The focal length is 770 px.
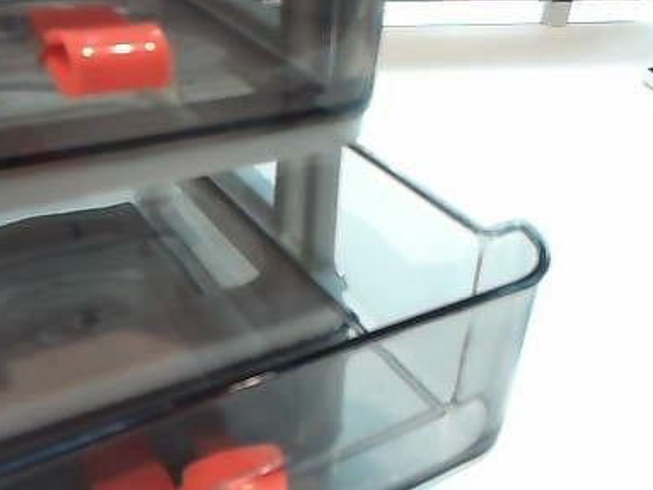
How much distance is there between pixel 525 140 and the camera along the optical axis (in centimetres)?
43.7

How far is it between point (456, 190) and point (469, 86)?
16.6cm

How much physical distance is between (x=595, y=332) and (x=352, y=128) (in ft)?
0.513

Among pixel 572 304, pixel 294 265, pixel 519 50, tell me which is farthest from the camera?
pixel 519 50

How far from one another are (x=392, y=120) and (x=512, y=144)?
71mm

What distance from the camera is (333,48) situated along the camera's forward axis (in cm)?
15.1

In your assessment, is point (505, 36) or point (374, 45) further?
point (505, 36)

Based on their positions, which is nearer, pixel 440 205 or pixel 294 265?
pixel 294 265

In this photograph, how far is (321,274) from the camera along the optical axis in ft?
0.604

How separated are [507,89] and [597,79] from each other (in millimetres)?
75

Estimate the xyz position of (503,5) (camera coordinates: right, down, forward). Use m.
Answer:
(0.152, -0.205, 0.660)

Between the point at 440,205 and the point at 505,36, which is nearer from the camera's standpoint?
the point at 440,205

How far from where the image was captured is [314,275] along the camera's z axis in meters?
0.183

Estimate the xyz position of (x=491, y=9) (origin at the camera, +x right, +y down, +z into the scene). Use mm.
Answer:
(141, -201, 658)

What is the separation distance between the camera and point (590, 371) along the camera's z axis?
0.848ft

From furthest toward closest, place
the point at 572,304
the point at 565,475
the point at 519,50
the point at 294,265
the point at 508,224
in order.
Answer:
the point at 519,50 → the point at 508,224 → the point at 572,304 → the point at 565,475 → the point at 294,265

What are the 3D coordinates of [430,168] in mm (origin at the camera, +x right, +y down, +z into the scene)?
(54, -40, 398)

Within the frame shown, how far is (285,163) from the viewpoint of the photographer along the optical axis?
0.163 metres

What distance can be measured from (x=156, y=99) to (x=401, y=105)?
35.2 cm

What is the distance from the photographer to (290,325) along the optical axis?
18.3 centimetres

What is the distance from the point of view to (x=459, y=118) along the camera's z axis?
46.4 cm

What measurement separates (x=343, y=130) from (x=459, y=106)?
336 millimetres

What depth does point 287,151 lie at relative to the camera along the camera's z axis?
15.8 cm
